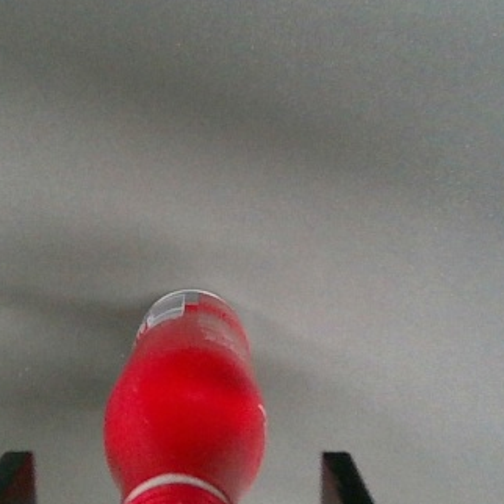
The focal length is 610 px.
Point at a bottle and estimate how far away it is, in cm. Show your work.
Position in the image: (185, 424)
Edges: (110, 464), (259, 464)
Apparent size = 259 - 110 = 149 px
Real size ≈ 4.0 cm
Distance from the camera = focal length · real size / apparent size = 610 · 4.0 / 149 = 16.4 cm
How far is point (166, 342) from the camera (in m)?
0.199
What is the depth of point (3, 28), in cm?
26.8
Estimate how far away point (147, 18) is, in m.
0.270
